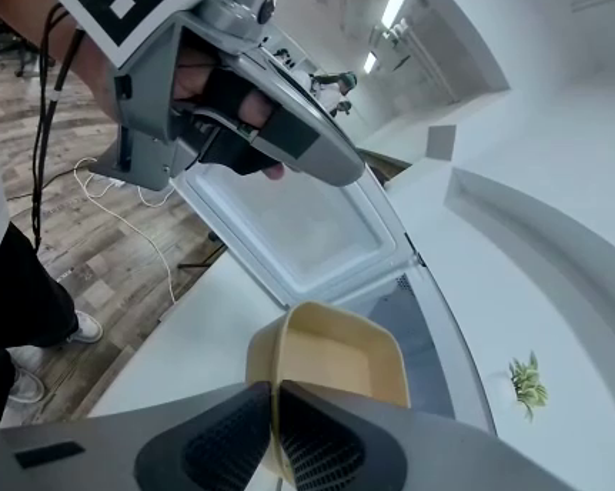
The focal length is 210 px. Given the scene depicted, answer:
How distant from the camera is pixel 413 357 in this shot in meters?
0.458

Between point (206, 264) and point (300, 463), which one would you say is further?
point (206, 264)

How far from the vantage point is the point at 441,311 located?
23.9 cm

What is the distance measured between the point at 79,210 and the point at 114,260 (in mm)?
328

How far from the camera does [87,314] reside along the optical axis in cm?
55.6

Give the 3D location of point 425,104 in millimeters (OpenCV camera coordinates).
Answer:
(2433, -2847, 3845)

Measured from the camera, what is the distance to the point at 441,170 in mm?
1153

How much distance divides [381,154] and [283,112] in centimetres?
317.2

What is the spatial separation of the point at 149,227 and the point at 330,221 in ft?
3.776

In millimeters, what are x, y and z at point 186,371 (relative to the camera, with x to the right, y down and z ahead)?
(-129, 136, 185)

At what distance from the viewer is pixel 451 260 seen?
2.779 ft

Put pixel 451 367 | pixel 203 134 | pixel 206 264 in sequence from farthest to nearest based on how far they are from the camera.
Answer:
pixel 206 264
pixel 451 367
pixel 203 134

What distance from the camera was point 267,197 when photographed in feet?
1.055

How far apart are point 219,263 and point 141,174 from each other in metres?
0.233

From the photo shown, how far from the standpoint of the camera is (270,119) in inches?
3.88

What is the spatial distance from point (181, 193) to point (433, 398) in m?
0.630

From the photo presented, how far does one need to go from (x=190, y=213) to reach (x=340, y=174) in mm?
1458

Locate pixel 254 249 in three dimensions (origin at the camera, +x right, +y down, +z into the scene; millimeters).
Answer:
(-88, 5, 354)

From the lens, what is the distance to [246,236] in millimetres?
345

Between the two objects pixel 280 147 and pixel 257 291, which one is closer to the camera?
pixel 280 147

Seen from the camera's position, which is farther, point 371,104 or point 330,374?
point 371,104

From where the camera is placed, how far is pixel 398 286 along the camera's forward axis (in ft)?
1.121

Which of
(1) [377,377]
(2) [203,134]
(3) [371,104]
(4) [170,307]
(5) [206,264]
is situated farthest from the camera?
(3) [371,104]
